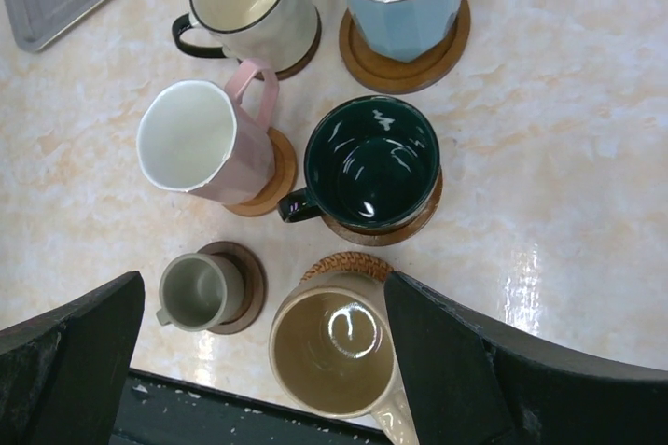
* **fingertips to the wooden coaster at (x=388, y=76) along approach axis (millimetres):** 243
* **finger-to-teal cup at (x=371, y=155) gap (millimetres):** 222
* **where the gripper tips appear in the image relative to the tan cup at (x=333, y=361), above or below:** above
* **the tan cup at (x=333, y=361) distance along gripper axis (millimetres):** 42
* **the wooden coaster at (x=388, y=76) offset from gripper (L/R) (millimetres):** right 104
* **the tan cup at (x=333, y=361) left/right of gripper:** right
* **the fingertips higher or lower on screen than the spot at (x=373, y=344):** higher
